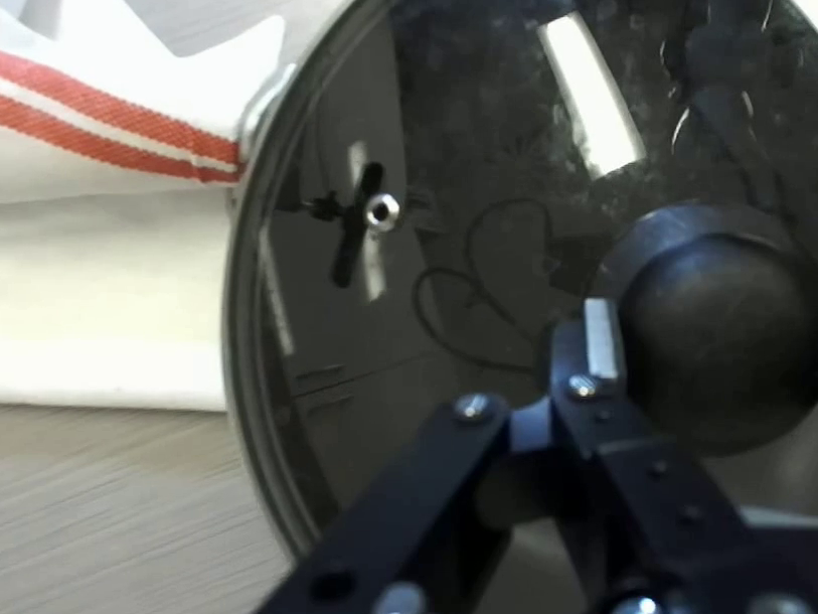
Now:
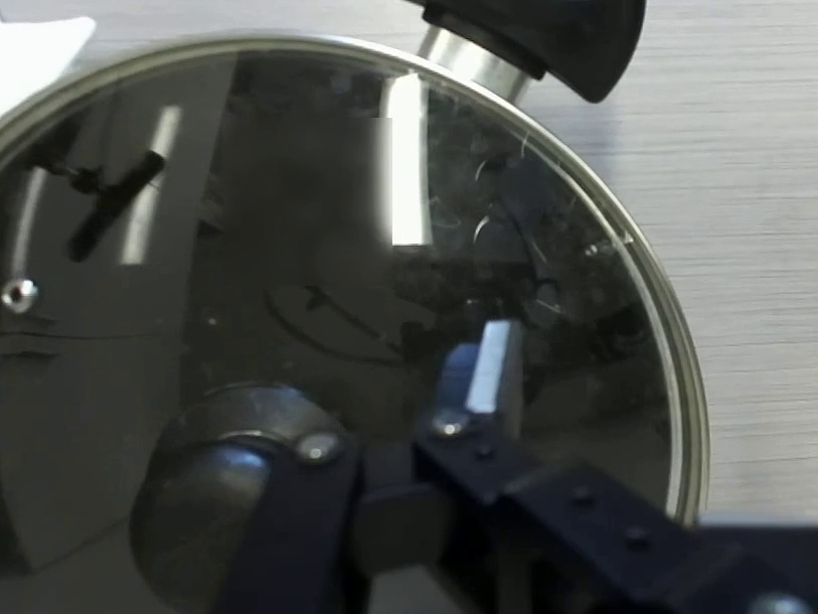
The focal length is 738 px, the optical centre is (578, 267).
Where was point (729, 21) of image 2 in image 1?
out of view
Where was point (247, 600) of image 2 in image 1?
on the gripper
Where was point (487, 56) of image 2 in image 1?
out of view
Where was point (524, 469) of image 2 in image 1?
on the gripper
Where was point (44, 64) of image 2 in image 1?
[261, 64]
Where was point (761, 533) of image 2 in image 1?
on the gripper
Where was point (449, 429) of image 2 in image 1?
on the gripper
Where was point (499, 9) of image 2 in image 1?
out of view
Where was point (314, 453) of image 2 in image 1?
on the gripper
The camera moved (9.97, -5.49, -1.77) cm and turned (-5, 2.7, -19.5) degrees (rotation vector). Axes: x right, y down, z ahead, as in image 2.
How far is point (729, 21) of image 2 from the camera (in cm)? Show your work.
In image 1: out of view, so can't triangulate
Depth ≈ 32.6 cm
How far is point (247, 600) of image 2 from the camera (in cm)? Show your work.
In image 1: it moves with the camera, so can't triangulate
Depth ≈ 8.1 cm
